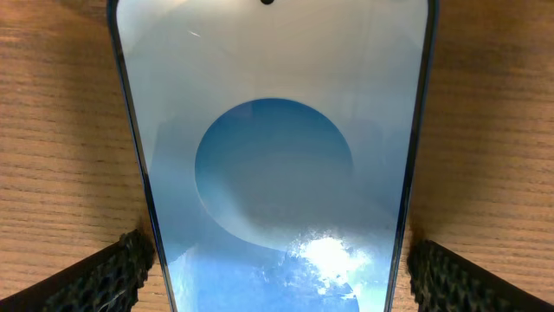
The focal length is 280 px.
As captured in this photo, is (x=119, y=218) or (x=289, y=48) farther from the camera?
(x=119, y=218)

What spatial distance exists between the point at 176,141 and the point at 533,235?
117 millimetres

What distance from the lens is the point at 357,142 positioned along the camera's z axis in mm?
73

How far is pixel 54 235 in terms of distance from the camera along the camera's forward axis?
9.6 centimetres

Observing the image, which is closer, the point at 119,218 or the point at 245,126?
the point at 245,126

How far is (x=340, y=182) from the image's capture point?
0.077 m

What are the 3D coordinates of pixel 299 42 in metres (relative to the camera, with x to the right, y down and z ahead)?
(0.005, -0.026, 0.064)

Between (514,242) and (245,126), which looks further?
(514,242)

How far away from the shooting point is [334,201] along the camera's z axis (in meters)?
0.079

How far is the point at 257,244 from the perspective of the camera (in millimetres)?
85

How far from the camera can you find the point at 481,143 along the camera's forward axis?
0.269 feet

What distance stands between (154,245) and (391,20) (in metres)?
0.098

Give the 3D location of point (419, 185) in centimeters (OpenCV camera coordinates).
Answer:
(4.4, 0.9, 8.7)

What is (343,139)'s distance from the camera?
7.3cm

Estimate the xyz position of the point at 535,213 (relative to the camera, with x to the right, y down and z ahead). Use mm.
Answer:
(83, 18, 90)

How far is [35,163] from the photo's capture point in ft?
0.285

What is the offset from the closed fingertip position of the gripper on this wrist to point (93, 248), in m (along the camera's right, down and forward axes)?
(-0.065, -0.001, 0.003)

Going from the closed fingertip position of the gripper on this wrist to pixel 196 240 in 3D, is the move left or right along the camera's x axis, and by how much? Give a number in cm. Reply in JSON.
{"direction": "left", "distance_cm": 2.4}

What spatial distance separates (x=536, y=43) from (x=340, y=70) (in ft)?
0.174

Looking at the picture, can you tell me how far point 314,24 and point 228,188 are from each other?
0.047m

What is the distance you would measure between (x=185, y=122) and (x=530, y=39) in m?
0.091

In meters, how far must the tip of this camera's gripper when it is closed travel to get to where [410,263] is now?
0.047

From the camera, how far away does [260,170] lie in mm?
77

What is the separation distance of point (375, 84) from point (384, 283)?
6.3cm
